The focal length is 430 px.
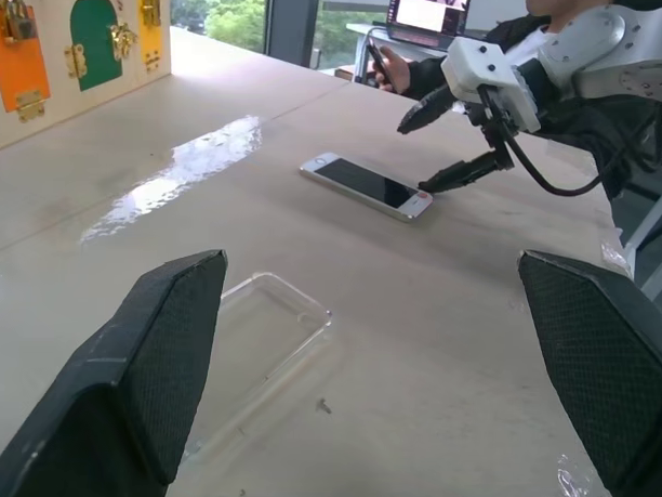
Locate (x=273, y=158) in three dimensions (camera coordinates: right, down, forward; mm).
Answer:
(-55, -86, 406)

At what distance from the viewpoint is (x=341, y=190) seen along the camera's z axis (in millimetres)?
377

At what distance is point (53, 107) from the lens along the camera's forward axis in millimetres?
382

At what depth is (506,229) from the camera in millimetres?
373

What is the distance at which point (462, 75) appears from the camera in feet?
0.960

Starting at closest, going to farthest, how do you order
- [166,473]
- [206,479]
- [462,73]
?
[166,473]
[206,479]
[462,73]

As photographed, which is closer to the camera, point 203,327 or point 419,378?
point 203,327

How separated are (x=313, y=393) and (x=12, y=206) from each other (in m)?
0.245

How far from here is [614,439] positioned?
67mm

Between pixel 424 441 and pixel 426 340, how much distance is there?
0.210 ft

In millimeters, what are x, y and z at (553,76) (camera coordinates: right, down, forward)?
(159, -124, 300)

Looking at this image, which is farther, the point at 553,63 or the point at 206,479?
the point at 553,63

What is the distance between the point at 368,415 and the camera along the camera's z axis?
203 mm

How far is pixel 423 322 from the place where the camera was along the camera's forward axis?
10.18 inches

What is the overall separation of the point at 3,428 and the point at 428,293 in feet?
0.752

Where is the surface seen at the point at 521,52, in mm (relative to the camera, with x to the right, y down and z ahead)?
(145, -149, 319)

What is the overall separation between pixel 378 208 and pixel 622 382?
30.4 centimetres

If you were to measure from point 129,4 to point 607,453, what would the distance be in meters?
0.527

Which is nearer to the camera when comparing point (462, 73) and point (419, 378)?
point (419, 378)

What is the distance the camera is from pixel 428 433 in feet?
0.656

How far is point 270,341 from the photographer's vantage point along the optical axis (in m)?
0.228

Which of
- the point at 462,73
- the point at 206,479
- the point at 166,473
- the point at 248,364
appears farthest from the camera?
the point at 462,73

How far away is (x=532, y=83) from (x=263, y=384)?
0.901 feet
